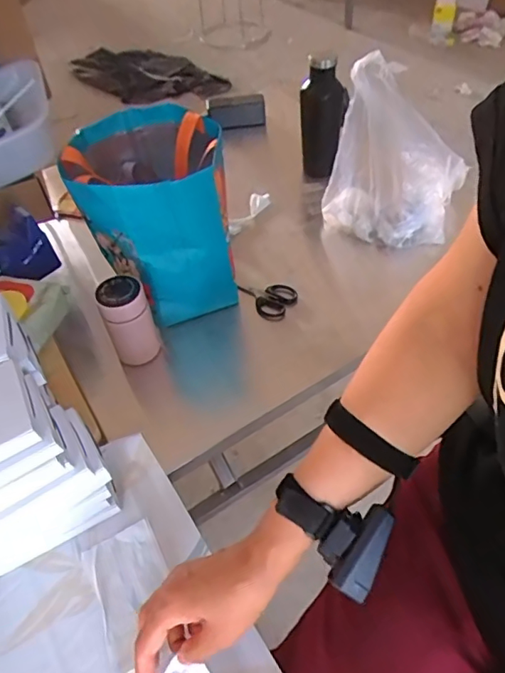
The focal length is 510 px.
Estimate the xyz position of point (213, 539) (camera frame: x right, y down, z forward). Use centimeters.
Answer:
(-8.4, 43.3, 109.0)

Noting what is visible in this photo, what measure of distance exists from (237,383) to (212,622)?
0.452 metres

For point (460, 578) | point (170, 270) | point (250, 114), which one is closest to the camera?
point (460, 578)

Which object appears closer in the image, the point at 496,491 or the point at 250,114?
the point at 496,491

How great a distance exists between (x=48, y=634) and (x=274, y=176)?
1.062 m

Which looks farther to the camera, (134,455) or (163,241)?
(163,241)

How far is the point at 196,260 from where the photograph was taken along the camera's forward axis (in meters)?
0.734

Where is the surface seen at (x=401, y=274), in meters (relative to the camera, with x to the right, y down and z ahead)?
(0.245, -0.101, 0.840)

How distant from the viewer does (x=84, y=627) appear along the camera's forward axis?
19.00 inches

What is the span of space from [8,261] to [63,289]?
0.108 metres

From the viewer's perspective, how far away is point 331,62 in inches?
35.49

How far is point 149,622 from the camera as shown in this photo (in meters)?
0.403

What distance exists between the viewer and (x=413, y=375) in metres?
0.378

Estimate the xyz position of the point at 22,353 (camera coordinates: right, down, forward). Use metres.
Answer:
(-0.221, 0.017, 0.491)

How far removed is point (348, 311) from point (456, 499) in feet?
1.312

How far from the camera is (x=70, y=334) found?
823mm

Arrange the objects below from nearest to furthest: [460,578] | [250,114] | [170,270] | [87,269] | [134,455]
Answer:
[460,578] < [134,455] < [170,270] < [87,269] < [250,114]

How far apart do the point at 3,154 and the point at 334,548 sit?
774mm

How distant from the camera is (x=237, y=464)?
888mm

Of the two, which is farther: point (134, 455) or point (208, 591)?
point (134, 455)

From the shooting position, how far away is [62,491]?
18.72 inches

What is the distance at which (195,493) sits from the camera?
3.690ft

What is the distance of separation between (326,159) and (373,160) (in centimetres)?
20.9
